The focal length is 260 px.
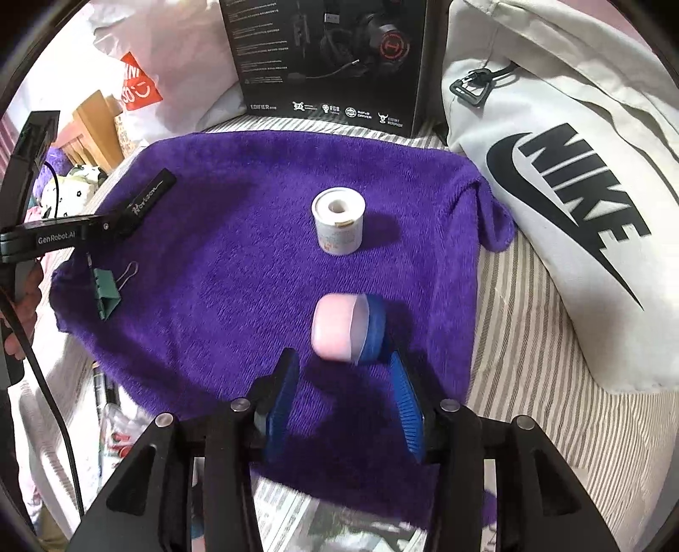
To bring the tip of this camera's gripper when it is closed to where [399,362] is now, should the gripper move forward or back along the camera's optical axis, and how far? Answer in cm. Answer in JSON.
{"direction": "back", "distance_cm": 2.6}

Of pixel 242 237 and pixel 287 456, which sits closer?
pixel 287 456

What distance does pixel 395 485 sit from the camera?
0.324ft

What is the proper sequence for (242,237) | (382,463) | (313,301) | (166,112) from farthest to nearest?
(166,112) > (242,237) > (313,301) > (382,463)

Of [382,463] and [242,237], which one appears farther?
[242,237]

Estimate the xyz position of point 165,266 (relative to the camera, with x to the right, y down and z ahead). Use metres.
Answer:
(-0.137, -0.017, 0.164)

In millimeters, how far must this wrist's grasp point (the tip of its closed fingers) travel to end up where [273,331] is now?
45

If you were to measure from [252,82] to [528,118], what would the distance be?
0.281 meters

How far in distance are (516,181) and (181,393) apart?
9.96 inches

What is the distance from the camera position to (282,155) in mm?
187

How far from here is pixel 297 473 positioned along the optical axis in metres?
0.104

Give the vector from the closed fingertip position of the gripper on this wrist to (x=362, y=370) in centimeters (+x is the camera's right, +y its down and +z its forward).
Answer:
(0.8, 0.6, 0.1)

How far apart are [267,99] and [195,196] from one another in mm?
151

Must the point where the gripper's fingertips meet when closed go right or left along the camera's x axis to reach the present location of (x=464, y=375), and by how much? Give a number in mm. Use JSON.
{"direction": "right", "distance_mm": 49}

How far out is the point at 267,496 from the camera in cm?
10.4

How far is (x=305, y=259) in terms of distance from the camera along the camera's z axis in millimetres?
161

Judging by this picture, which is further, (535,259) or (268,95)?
(268,95)

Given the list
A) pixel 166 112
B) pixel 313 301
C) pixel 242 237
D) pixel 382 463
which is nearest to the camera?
pixel 382 463

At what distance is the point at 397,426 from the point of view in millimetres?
115

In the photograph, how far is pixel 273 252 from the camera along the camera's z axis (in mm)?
165

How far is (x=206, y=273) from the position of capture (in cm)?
16.0

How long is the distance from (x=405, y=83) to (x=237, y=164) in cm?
16.8

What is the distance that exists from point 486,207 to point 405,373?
11.8 cm

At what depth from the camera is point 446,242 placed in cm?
14.1

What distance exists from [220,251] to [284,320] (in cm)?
7.3

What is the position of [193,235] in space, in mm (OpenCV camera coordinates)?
(-118, -42, 176)

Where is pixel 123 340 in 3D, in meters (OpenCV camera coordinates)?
(-0.164, 0.038, 0.138)
